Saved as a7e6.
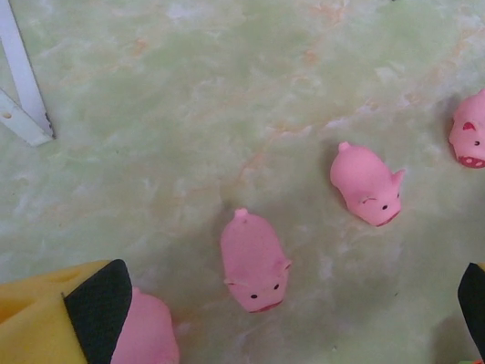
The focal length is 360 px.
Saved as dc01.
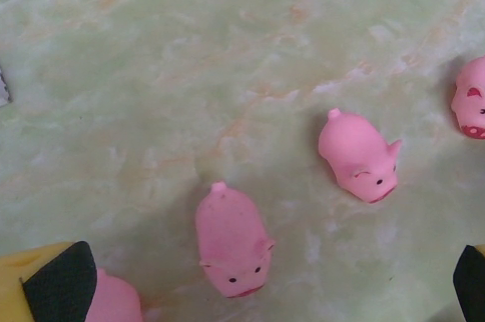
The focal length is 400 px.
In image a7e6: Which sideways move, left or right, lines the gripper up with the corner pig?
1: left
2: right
2
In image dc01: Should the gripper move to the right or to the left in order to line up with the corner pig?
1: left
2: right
2
